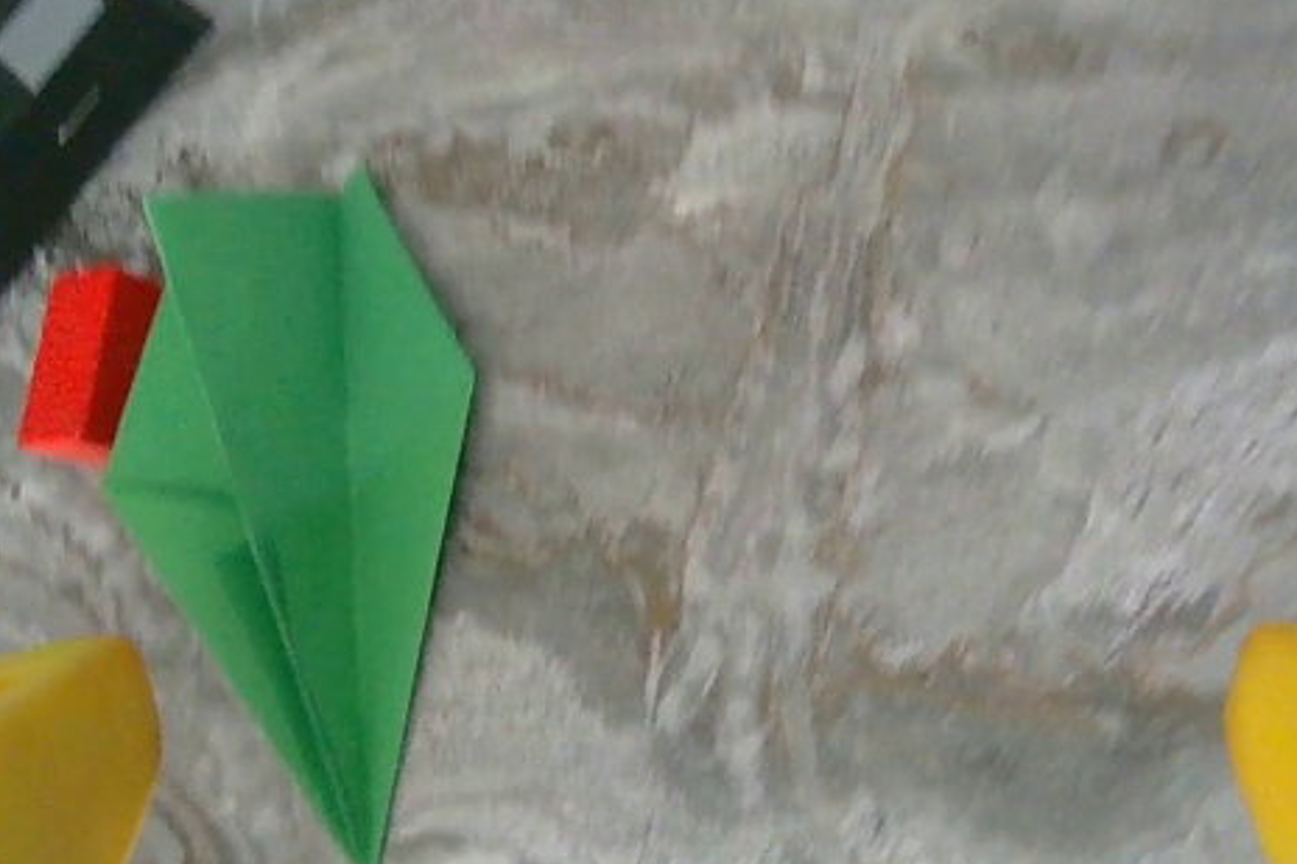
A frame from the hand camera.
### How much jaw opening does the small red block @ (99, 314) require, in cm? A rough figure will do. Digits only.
3

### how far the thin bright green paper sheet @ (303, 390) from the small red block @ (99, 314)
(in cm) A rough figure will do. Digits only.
9

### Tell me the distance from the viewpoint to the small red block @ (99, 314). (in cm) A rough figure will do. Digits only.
35

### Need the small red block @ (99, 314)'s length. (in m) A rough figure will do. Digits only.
0.06

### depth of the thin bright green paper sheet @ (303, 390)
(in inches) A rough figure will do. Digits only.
13

